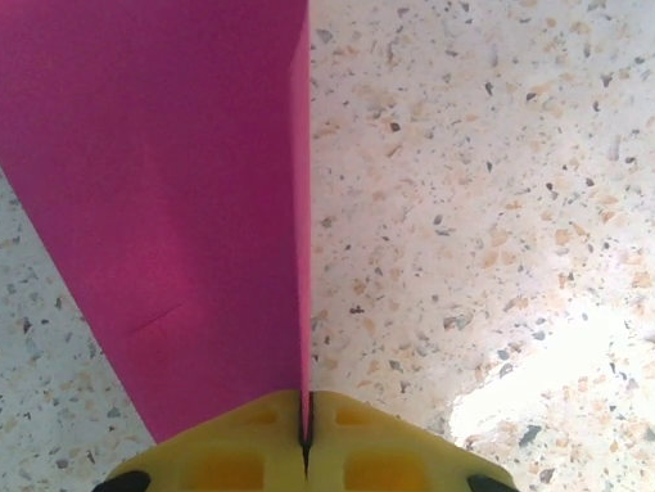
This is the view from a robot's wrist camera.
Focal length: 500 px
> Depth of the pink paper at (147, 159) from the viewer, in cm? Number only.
10.8
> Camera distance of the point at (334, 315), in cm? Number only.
10.9
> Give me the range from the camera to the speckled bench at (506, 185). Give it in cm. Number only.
11.0
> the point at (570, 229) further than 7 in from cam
Nope
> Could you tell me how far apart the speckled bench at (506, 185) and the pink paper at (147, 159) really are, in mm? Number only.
79
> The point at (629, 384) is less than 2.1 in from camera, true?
Nope
